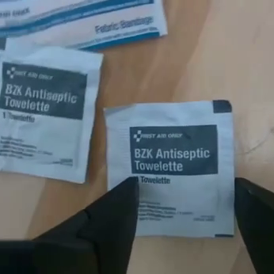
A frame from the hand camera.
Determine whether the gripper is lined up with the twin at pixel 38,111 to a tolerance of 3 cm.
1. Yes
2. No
2

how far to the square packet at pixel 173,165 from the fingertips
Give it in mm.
15 mm.

